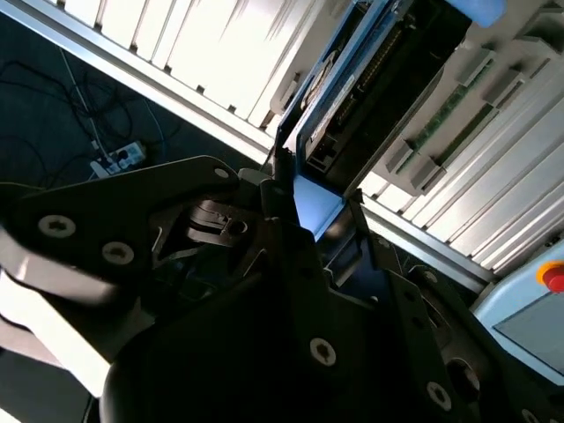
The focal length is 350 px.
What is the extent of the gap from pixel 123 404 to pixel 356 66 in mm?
125

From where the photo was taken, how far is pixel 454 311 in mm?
107

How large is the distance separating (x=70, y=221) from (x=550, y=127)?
0.449m

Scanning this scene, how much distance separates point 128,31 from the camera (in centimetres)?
35.4

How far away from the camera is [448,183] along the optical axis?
40.6 centimetres

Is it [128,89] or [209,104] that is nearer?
[209,104]

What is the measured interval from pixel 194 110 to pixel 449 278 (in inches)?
15.73

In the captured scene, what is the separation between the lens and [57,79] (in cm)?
118.1

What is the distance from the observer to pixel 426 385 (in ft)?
0.226

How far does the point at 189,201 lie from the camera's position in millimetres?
96

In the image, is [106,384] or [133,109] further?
[133,109]

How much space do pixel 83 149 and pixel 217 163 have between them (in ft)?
4.589

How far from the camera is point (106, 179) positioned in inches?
3.34

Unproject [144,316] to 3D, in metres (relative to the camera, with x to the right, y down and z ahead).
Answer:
(-0.028, 0.021, 0.070)

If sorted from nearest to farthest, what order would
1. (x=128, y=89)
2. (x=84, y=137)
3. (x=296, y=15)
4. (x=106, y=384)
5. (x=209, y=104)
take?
(x=106, y=384)
(x=296, y=15)
(x=209, y=104)
(x=128, y=89)
(x=84, y=137)

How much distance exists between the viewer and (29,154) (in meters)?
1.325

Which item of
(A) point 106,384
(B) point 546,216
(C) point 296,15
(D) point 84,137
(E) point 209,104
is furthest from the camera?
(D) point 84,137

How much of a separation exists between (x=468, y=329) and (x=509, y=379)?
0.052 feet

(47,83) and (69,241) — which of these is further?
(47,83)

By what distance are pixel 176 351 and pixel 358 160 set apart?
0.099m

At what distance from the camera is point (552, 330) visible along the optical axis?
457 millimetres

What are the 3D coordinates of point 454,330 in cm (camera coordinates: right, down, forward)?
(5.2, 3.6, 10.3)

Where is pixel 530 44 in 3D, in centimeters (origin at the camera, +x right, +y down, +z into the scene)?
(21.9, -14.6, 30.3)
